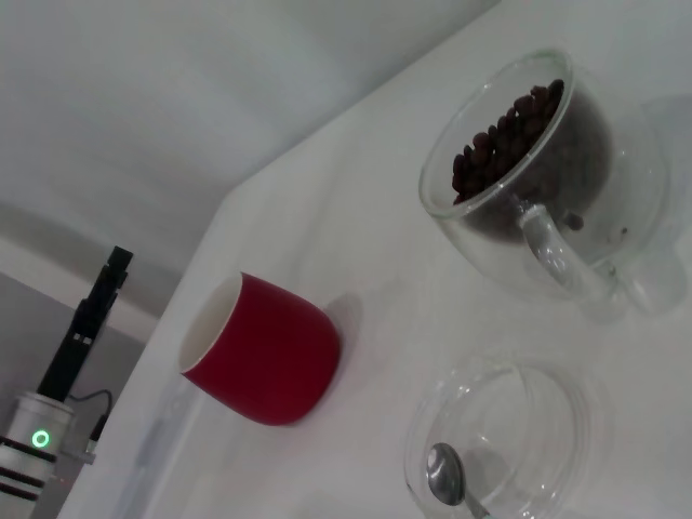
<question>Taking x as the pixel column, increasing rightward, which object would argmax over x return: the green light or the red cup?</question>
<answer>The red cup</answer>
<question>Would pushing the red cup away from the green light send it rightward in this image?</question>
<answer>Yes</answer>
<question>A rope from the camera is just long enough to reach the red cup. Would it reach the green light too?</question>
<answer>No</answer>
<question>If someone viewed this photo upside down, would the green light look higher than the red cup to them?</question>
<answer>Yes</answer>
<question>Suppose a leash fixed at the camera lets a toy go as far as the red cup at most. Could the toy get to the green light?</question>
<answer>No</answer>
